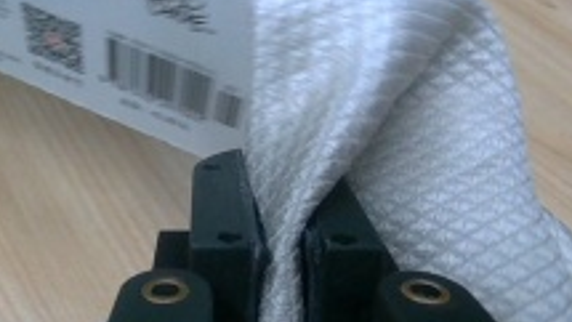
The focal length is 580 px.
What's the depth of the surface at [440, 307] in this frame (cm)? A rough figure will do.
7 cm.

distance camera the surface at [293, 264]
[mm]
Estimated at 85 mm.

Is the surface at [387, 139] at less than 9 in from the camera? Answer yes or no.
yes

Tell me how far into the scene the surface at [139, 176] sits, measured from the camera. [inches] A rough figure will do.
I'd estimate 8 in.

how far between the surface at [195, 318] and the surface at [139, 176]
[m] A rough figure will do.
It's about 0.16 m.

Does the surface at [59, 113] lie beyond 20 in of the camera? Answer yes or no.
no

